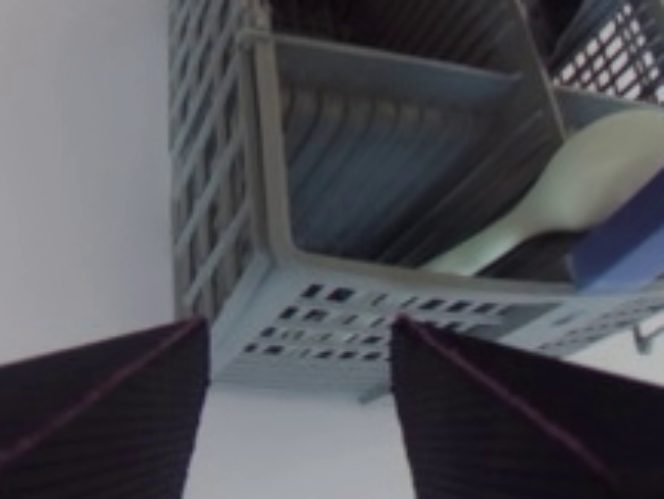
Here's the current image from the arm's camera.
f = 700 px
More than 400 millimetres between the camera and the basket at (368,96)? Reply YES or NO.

NO

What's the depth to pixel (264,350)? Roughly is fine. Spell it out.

one hundred seventy-one millimetres

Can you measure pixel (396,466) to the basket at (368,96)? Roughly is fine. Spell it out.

one hundred thirty-five millimetres

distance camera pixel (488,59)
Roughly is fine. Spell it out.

one hundred ninety millimetres

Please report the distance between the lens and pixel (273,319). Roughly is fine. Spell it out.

one hundred forty-nine millimetres

